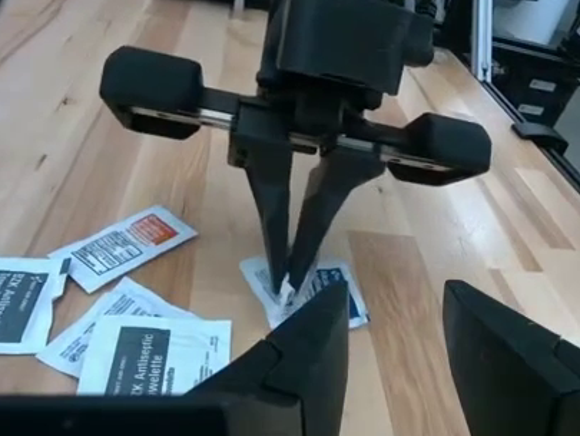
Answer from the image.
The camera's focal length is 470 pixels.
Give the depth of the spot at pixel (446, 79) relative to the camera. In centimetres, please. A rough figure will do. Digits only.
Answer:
55
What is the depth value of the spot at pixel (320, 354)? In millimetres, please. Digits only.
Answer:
69
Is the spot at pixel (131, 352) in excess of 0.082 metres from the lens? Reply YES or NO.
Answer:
YES
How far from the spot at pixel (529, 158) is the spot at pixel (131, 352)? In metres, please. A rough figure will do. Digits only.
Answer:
0.38
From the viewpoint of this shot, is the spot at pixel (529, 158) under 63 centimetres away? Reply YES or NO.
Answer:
YES
